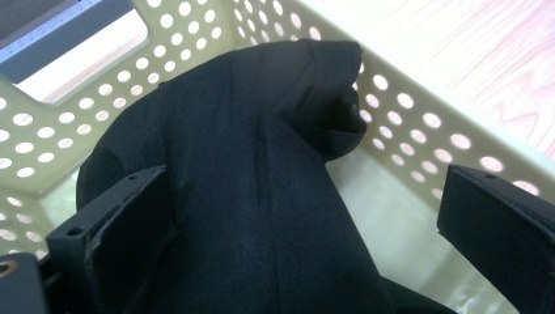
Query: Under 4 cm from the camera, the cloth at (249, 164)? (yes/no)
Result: No.
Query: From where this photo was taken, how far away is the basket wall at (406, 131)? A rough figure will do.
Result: ~15 cm.
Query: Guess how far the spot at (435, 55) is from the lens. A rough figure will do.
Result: ~23 cm.
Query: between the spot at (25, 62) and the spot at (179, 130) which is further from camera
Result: The spot at (25, 62).
